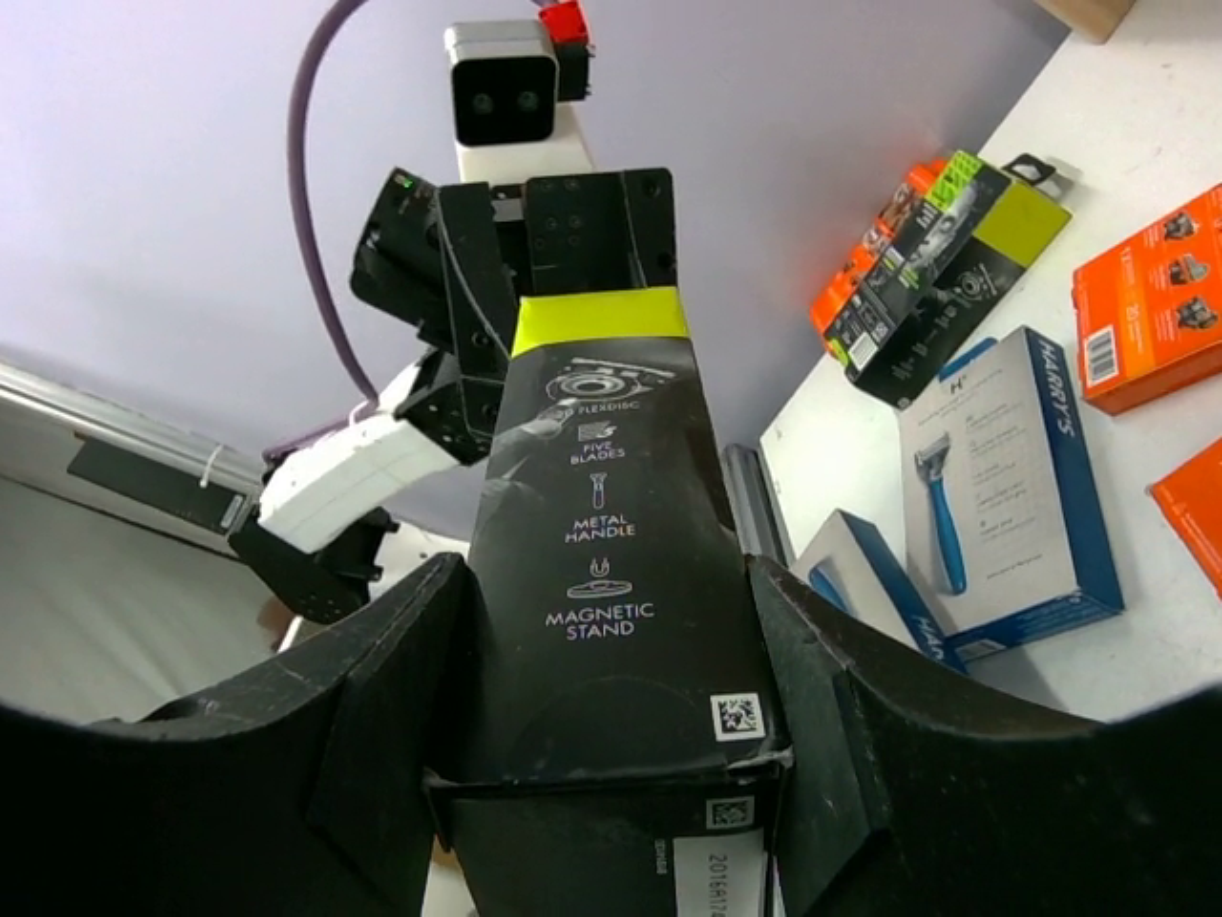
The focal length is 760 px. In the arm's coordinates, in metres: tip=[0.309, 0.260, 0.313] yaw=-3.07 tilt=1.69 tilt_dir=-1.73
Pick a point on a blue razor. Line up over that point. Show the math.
Blue razor: pixel (930, 459)
Going straight down, the gripper lands at: (592, 550)
Error right in the picture ≈ -0.059 m (as if seen from straight overhead; perspective puts the point's pixel right of the landing spot)
Error up in the picture ≈ 0.300 m
Picture right, in the arm's axes = (cos(yaw), sin(yaw)) = (cos(-3.07), sin(-3.07)) = (-0.997, -0.072)
Picture up, in the arm's axes = (-sin(yaw), cos(yaw)) = (0.072, -0.997)
Move = error right × picture right + error up × picture up = -0.059 × (-0.997, -0.072) + 0.300 × (0.072, -0.997) = (0.080, -0.295) m
New position = tip + move = (0.309, 0.260) + (0.080, -0.295) = (0.389, -0.035) m
Length of the move = √(0.080² + (-0.295)²) = 0.306 m
Lined up before the move (within 0.02 m)? 0.306 ≥ 0.02, so no
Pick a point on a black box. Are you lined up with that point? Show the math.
Black box: pixel (604, 782)
Going straight down, the gripper lands at: (592, 550)
Error right in the picture ≈ 0.009 m
Error up in the picture ≈ -0.056 m
Picture right, in the arm's axes = (cos(yaw), sin(yaw)) = (cos(-3.07), sin(-3.07)) = (-0.997, -0.072)
Picture up, in the arm's axes = (-sin(yaw), cos(yaw)) = (0.072, -0.997)
Move = error right × picture right + error up × picture up = 0.009 × (-0.997, -0.072) + (-0.056) × (0.072, -0.997) = (-0.013, 0.055) m
New position = tip + move = (0.309, 0.260) + (-0.013, 0.055) = (0.296, 0.315) m
Length of the move = √((-0.013)² + 0.055²) = 0.057 m
Lined up (within 0.02 m)? 0.057 ≥ 0.02, so no
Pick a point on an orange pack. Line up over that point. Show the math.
Orange pack: pixel (1148, 297)
Going straight down, the gripper lands at: (592, 550)
Error right in the picture ≈ 0.092 m
Error up in the picture ≈ 0.271 m
Picture right, in the arm's axes = (cos(yaw), sin(yaw)) = (cos(-3.07), sin(-3.07)) = (-0.997, -0.072)
Picture up, in the arm's axes = (-sin(yaw), cos(yaw)) = (0.072, -0.997)
Move = error right × picture right + error up × picture up = 0.092 × (-0.997, -0.072) + 0.271 × (0.072, -0.997) = (-0.072, -0.277) m
New position = tip + move = (0.309, 0.260) + (-0.072, -0.277) = (0.237, -0.017) m
Length of the move = √((-0.072)² + (-0.277)²) = 0.286 m
Lined up before the move (within 0.02 m)? 0.286 ≥ 0.02, so no
